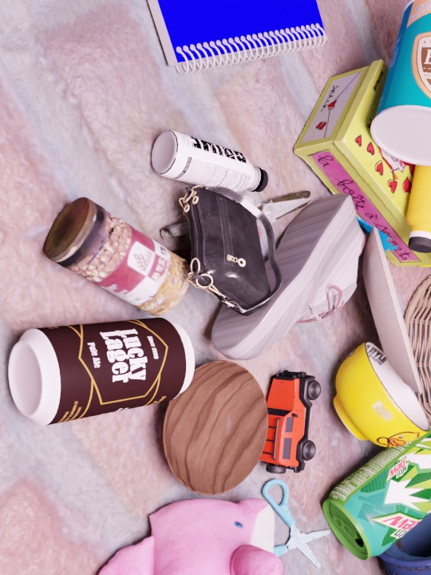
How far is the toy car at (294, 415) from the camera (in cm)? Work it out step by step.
Edge pixels: (293, 371), (283, 473)
True size ≈ 10.1 cm
Size in pixels = √((293 - 283)² + (473 - 371)²) = 102 px
Focal length ≈ 730 px
Distance = focal length · true size / size in pixels = 730 · 10.1 / 102 = 72.3 cm
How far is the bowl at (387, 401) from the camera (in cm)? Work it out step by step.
Edge pixels: (343, 360), (407, 443)
True size ≈ 11.4 cm
Size in pixels = √((407 - 343)² + (443 - 360)²) = 105 px
Distance = focal length · true size / size in pixels = 730 · 11.4 / 105 = 79.3 cm
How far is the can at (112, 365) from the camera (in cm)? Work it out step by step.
Edge pixels: (7, 380), (194, 362)
True size ≈ 14.7 cm
Size in pixels = √((194 - 7)² + (380 - 362)²) = 188 px
Distance = focal length · true size / size in pixels = 730 · 14.7 / 188 = 57.1 cm
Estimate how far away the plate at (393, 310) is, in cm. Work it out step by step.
Edge pixels: (370, 233), (415, 393)
True size ≈ 18.2 cm
Size in pixels = √((415 - 370)² + (393 - 233)²) = 166 px
Distance = focal length · true size / size in pixels = 730 · 18.2 / 166 = 80.0 cm
